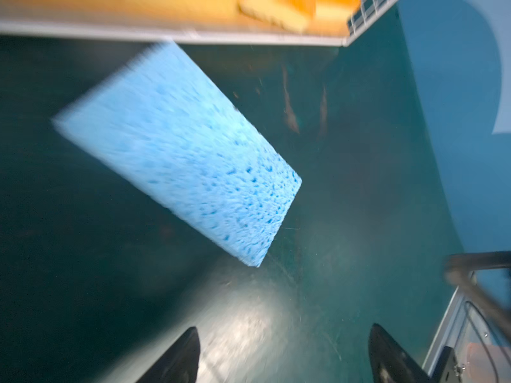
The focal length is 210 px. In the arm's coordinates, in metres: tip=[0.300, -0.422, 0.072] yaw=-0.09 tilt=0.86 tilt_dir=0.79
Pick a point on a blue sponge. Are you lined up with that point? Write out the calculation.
Blue sponge: at (180, 155)
Going straight down, the gripper lands at: (228, 305)
Error right in the image ≈ -0.036 m
Error up in the image ≈ 0.086 m
Image right, in the arm's axes = (cos(yaw), sin(yaw)) = (cos(-0.09), sin(-0.09)) = (0.996, -0.090)
Image up, in the arm's axes = (-sin(yaw), cos(yaw)) = (0.090, 0.996)
Move = error right × image right + error up × image up = -0.036 × (0.996, -0.090) + 0.086 × (0.090, 0.996) = (-0.028, 0.089) m
Goal = tip + move = (0.300, -0.422) + (-0.028, 0.089) = (0.272, -0.333) m
Length of the move = √((-0.028)² + 0.089²) = 0.093 m
Lined up (within 0.02 m)? 0.093 ≥ 0.02, so no
